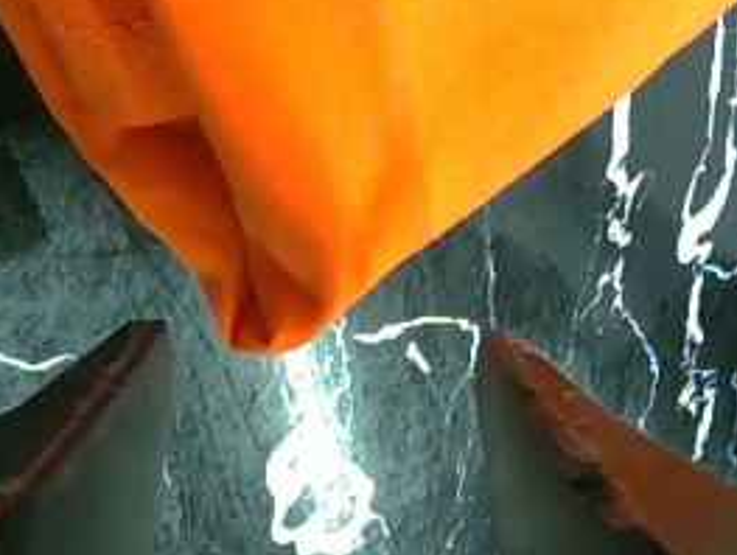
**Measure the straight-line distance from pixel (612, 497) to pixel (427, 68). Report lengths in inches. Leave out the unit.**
2.8

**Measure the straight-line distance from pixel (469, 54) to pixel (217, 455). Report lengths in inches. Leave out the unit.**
3.7

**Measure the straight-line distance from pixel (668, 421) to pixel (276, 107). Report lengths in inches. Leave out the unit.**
9.0

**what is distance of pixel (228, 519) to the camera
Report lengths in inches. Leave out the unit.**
8.4

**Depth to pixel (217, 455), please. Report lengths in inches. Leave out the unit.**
8.0

